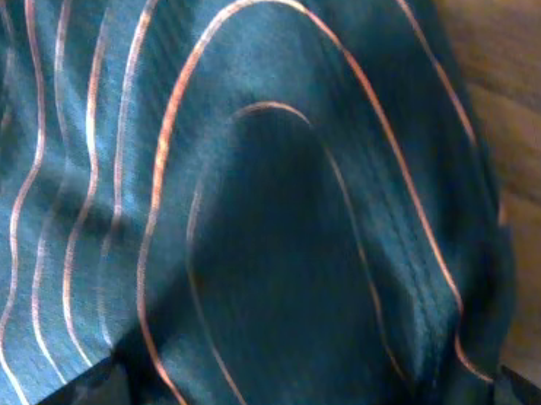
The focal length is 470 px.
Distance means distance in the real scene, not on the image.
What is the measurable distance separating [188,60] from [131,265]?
0.141 ft

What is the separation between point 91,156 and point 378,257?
0.206 ft

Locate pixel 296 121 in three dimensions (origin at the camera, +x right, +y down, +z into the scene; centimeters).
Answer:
(0.5, -1.5, 8.6)

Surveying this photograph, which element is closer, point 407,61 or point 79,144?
point 407,61

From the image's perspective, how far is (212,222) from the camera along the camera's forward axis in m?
0.092

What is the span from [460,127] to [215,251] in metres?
0.050

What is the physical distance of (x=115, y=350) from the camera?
10.0 cm

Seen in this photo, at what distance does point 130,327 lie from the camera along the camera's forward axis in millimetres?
98

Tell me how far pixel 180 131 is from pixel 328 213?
33 millimetres

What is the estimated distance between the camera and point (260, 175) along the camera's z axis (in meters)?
0.089

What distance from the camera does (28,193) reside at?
4.28 inches

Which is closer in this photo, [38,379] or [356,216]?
[356,216]

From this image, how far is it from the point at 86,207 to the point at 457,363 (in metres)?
0.081

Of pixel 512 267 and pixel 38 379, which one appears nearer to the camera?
pixel 512 267

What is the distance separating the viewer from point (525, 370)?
3.59 inches

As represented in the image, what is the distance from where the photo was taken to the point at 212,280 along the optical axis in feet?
0.304

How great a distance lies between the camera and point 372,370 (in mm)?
88

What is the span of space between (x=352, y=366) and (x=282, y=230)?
2.9 centimetres

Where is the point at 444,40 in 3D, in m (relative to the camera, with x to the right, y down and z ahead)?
(0.029, -0.027, 0.078)

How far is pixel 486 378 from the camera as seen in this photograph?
0.267 feet

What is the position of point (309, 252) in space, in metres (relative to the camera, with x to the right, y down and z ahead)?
(0.008, 0.009, 0.089)
